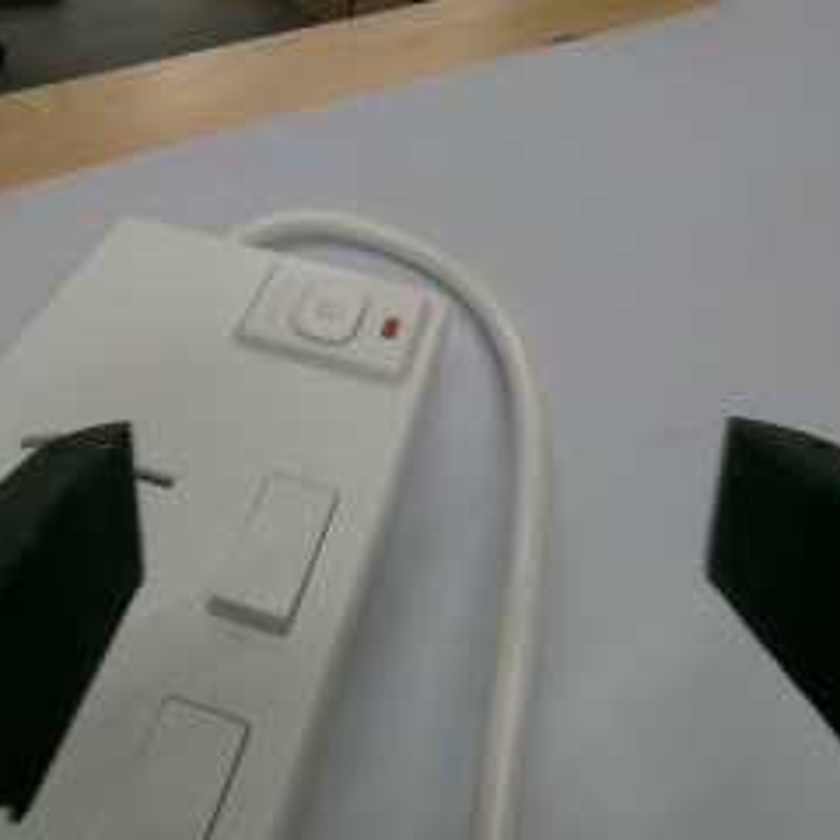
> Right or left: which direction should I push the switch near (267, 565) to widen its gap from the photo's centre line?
left
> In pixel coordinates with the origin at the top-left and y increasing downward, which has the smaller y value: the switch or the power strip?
the power strip
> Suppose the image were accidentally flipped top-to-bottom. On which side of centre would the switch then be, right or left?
left
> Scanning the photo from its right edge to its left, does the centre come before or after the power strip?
before
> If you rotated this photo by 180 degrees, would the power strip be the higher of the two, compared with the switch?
no
